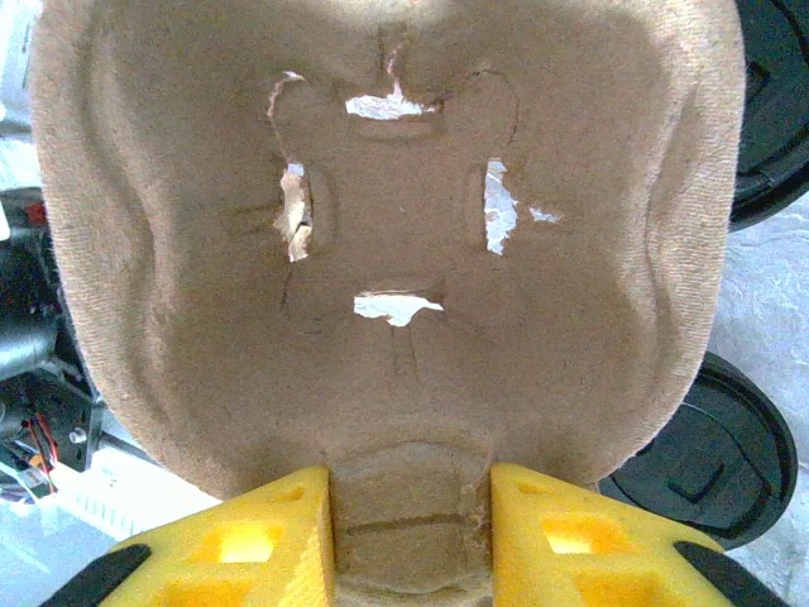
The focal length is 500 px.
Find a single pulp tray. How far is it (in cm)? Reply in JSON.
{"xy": [379, 190], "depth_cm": 10.2}
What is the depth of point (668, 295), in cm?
8.1
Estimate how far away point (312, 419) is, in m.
0.092
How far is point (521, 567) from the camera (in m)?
0.062
